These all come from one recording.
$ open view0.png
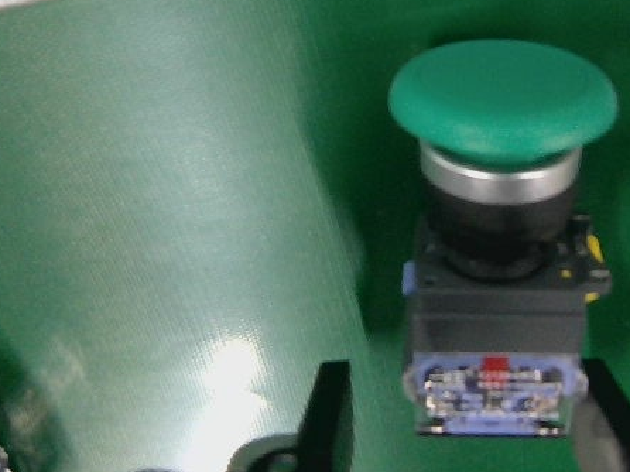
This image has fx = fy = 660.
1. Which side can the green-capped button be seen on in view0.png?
right
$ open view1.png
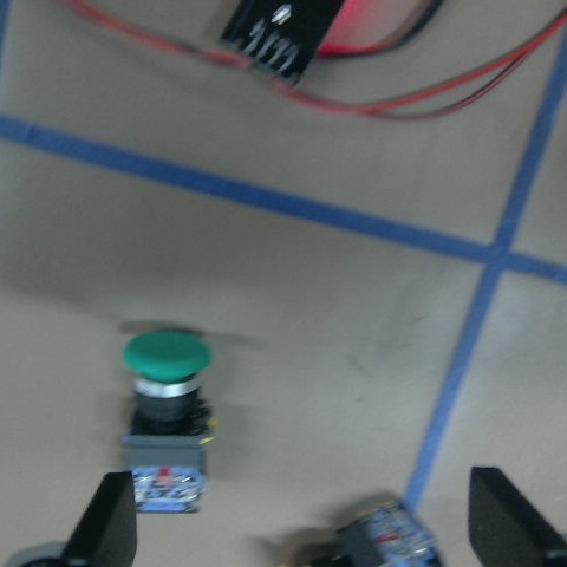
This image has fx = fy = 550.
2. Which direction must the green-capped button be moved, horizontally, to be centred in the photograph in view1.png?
right
